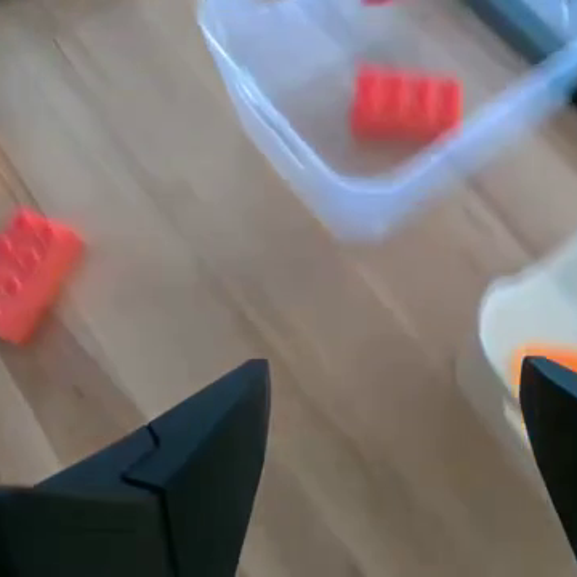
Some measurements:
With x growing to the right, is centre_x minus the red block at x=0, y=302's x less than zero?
no
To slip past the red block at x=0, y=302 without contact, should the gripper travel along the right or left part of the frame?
right
